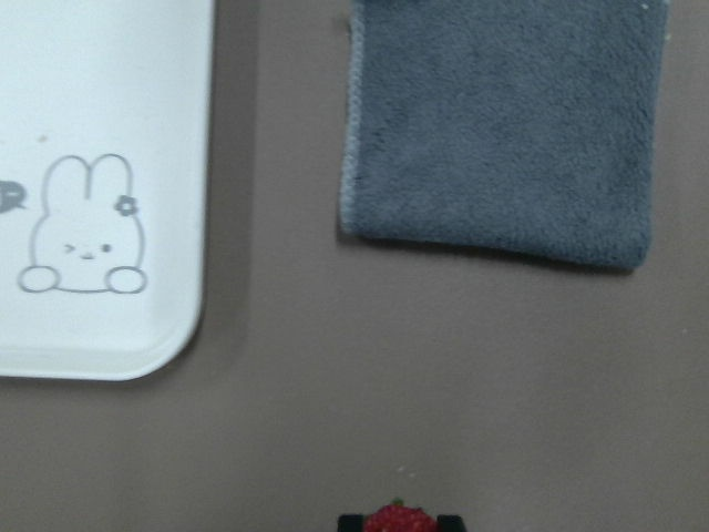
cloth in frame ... yes
